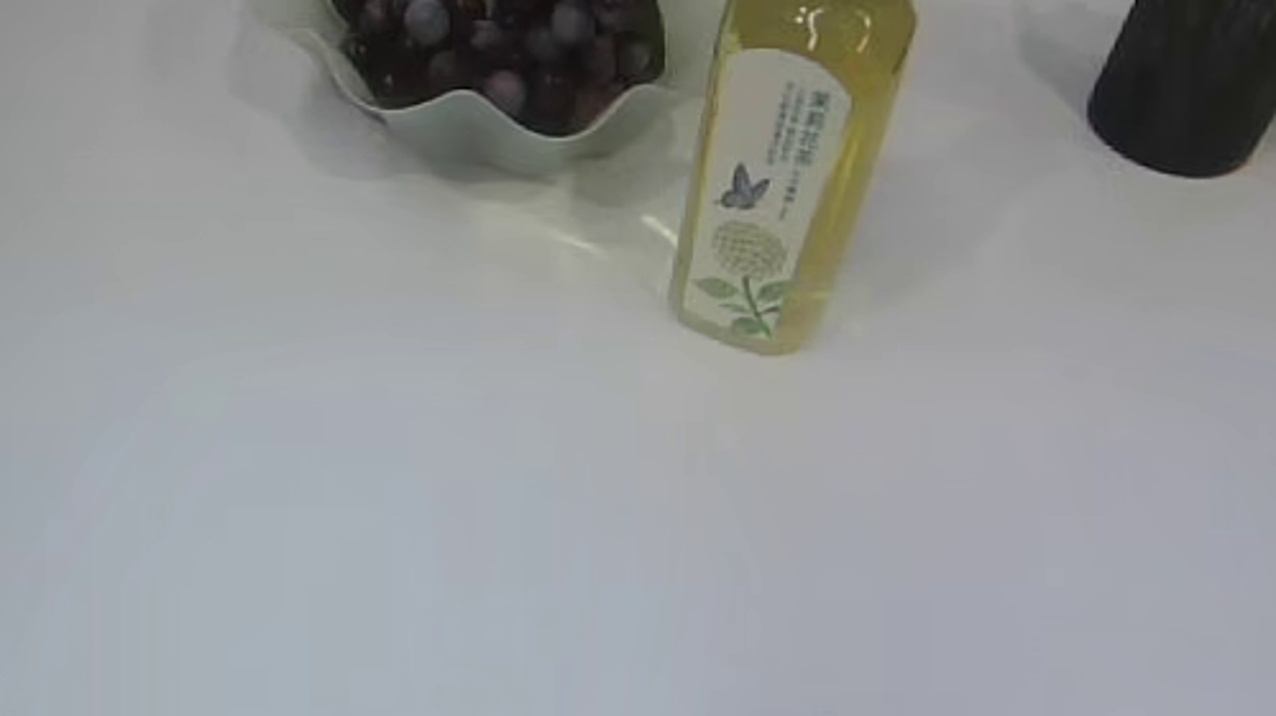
**What does the bottle label at column 786, row 108 measure across?
A) 3.8 cm
B) 1.8 cm**
A

**Distance of the bottle label at column 786, row 108 from the lens?
A) 22.9 cm
B) 38.7 cm**
B

